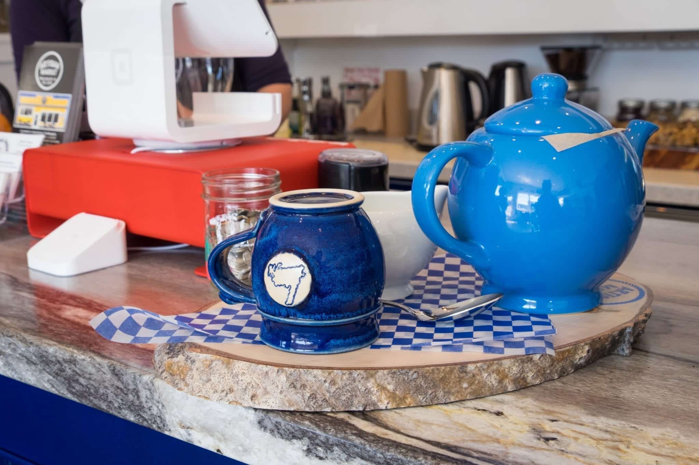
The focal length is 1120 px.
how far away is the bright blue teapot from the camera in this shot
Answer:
87.2 centimetres
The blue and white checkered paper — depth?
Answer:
90.4 centimetres
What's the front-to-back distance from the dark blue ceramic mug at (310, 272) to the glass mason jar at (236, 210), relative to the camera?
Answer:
22.4 centimetres
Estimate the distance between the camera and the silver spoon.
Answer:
89.6 centimetres
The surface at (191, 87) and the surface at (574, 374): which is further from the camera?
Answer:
the surface at (191, 87)
